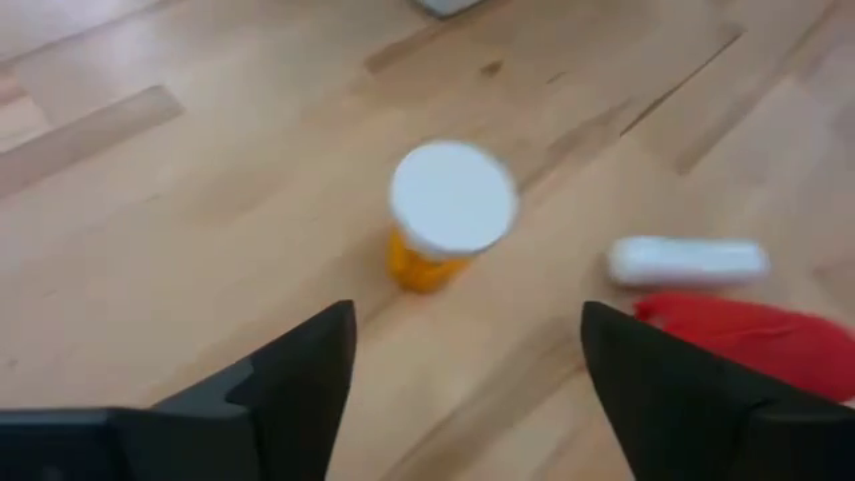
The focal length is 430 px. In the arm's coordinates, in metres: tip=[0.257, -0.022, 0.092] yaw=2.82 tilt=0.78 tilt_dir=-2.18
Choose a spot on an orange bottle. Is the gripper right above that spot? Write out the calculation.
Orange bottle: pixel (448, 219)
Spot straight below the gripper: (395, 368)
Offset right in the image ~ 0.003 m
Offset up in the image ~ 0.042 m
Image right, in the arm's axes = (cos(yaw), sin(yaw)) = (cos(2.82), sin(2.82)) = (-0.949, 0.316)
Image up, in the arm's axes = (-sin(yaw), cos(yaw)) = (-0.316, -0.949)
Move = offset right * image right + offset up * image up = 0.003 * (-0.949, 0.316) + 0.042 * (-0.316, -0.949) = (-0.016, -0.039) m
New position = tip + move = (0.257, -0.022) + (-0.016, -0.039) = (0.241, -0.061) m
Length of the move = sqrt((-0.016)**2 + (-0.039)**2) = 0.042 m
Lined up (within 0.02 m)? 0.042 >= 0.02, so no
